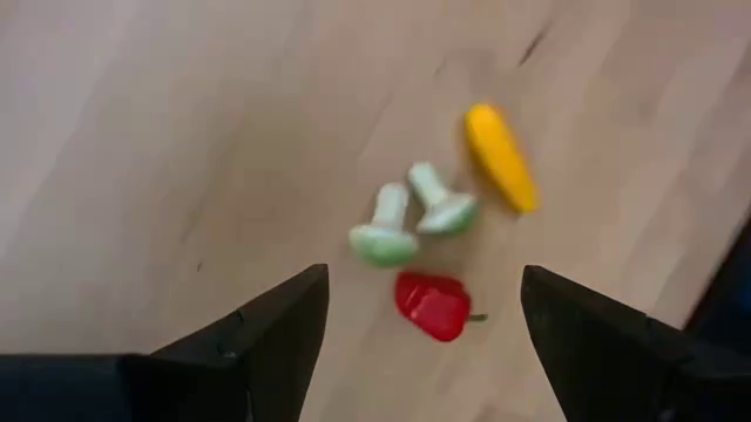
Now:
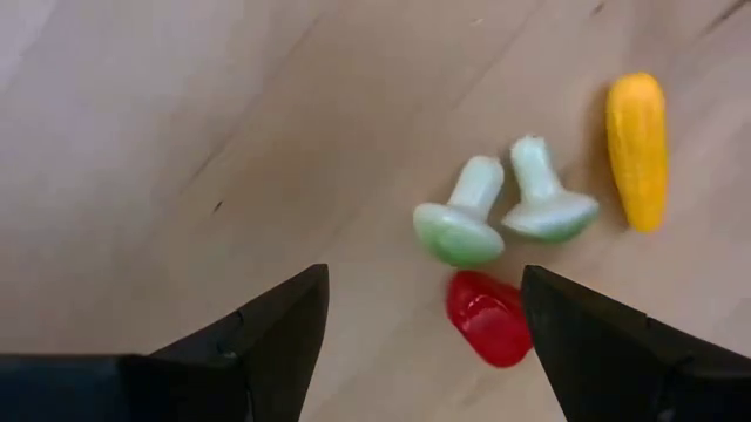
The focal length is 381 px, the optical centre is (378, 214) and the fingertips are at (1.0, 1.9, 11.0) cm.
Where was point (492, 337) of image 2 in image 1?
[434, 317]
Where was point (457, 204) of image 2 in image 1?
[379, 222]
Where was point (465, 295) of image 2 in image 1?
[407, 291]
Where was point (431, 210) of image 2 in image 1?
[362, 230]
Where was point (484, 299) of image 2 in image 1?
[421, 290]
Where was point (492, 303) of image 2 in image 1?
[426, 290]
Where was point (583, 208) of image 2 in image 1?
[467, 202]
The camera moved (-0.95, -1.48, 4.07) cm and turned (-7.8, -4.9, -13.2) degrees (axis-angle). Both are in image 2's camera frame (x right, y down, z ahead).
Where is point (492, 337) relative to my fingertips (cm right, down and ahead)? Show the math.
Same point in image 1: (434, 317)
Lens distortion: small
Corrected for the turn = (434, 317) rotated by (7.8, 4.9, 13.2) degrees = (446, 278)
Disparity in y = 278 - 337 = -59 px
Pixels from centre = 278 - 214 = 64 px
Depth = (focal length · move down - pixels from centre · move ahead) / disparity = (381 · (-1.48) - 64 · 4.07) / (-59) = (-563.88 - 260.48) / (-59) = -824.36 / (-59) = 14.0 cm
Right of the camera = (x - centre x) · depth / focal length = (492 - 378) · 14.0 / 381 = 4.2 cm
Down from the camera = (y - centre y) · depth / focal length = (337 - 214) · 14.0 / 381 = 4.5 cm
From the fingertips = (right, down, depth) - fingertips = (4.2, 4.5, 14.0) - (1.0, 1.9, 11.0) = (3.2, 2.6, 3.0) cm
Would closing now pinch that exact spot? no
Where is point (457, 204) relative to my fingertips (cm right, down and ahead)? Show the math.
Same point in image 1: (379, 222)
Lens distortion: small
Corrected for the turn = (379, 222) rotated by (7.8, 4.9, 13.2) degrees = (416, 174)
Disparity in x = 416 - 457 = -41 px
Pixels from centre = 416 - 378 = 38 px
Depth = (focal length · move right - pixels from centre · move ahead) / disparity = (381 · (-0.95) - 38 · 4.07) / (-41) = (-361.95 - 154.66) / (-41) = -516.61 / (-41) = 12.6 cm
Right of the camera = (x - centre x) · depth / focal length = (457 - 378) · 12.6 / 381 = 2.6 cm
Down from the camera = (y - centre y) · depth / focal length = (204 - 214) · 12.6 / 381 = -0.3 cm
From the fingertips = (right, down, depth) - fingertips = (2.6, -0.3, 12.6) - (1.0, 1.9, 11.0) = (1.6, -2.2, 1.6) cm
Would closing now pinch that exact spot? no
